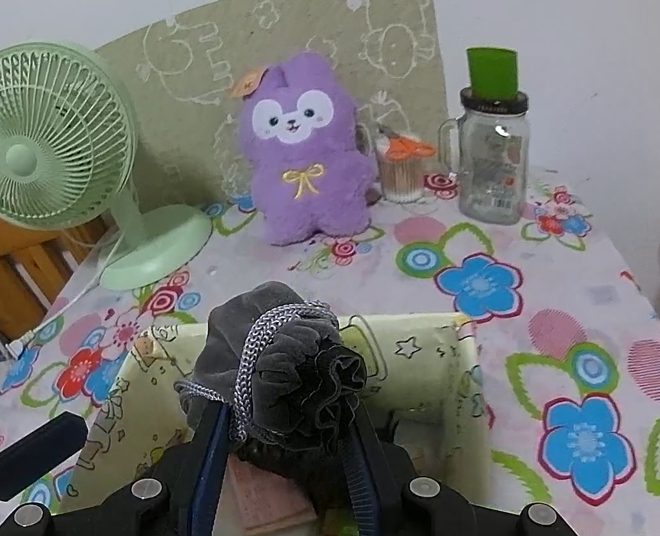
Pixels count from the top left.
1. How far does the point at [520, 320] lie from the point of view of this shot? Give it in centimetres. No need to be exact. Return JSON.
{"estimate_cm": 31}
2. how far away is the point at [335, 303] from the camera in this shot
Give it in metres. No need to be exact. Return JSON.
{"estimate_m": 0.36}
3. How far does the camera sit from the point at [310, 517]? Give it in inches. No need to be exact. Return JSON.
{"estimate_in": 7}
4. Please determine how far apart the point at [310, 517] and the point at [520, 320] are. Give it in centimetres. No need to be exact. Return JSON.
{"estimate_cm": 23}
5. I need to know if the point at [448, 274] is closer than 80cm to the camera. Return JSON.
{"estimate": true}
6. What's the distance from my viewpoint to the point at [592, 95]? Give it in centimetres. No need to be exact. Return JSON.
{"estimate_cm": 43}
